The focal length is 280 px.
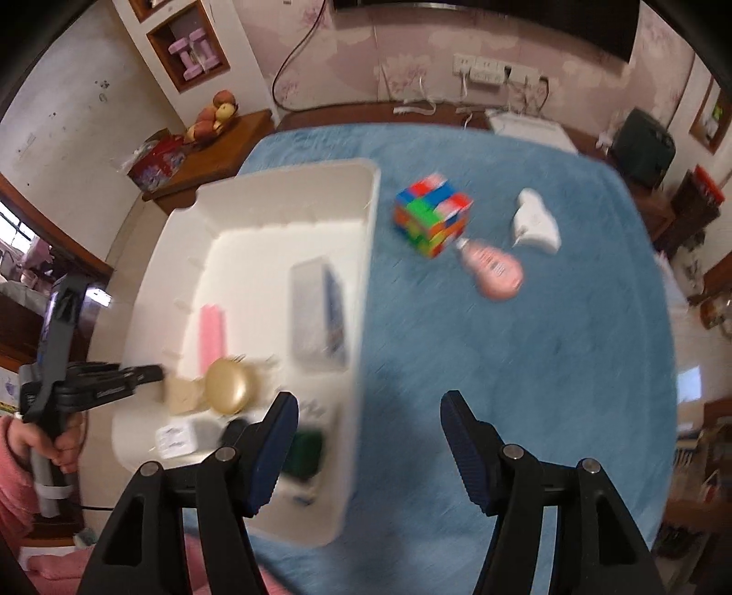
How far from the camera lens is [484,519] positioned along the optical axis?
19.7 cm

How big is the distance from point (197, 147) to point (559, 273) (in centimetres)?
121.3

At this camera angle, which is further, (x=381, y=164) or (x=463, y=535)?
(x=381, y=164)

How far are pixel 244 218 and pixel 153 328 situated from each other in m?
0.175

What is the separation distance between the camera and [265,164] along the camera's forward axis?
38.4 centimetres

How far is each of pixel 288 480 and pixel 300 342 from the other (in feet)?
0.423

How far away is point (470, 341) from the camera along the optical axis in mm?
255

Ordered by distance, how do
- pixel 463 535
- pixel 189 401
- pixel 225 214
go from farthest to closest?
pixel 225 214
pixel 189 401
pixel 463 535

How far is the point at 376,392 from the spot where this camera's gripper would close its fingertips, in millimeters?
124

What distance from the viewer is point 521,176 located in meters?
0.313

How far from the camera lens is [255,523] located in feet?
0.527

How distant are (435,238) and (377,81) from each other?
40.72 inches

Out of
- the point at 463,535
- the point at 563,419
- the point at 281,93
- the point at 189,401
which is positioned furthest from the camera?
the point at 281,93

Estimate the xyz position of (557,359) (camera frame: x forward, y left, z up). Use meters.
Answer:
(0.235, -0.187, -0.035)

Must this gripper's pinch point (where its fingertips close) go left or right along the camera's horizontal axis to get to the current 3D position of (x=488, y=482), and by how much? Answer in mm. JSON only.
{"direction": "right", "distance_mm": 32}

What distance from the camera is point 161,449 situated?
0.198 m

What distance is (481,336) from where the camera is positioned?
25.5cm

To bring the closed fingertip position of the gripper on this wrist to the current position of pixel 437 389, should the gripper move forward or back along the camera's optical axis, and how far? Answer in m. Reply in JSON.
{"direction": "forward", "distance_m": 0.115}

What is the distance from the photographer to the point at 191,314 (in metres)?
0.303

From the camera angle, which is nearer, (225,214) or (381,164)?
(225,214)

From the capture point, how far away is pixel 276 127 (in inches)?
36.68

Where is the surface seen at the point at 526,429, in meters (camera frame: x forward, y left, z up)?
(0.220, -0.144, -0.097)

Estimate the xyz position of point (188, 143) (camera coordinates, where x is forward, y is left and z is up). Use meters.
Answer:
(0.752, 0.698, 0.692)

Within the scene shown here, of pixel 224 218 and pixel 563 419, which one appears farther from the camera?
pixel 224 218

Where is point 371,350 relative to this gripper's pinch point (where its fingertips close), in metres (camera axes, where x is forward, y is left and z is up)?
(0.135, 0.000, 0.012)

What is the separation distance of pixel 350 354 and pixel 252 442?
0.189 meters

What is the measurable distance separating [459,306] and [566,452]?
0.186 m
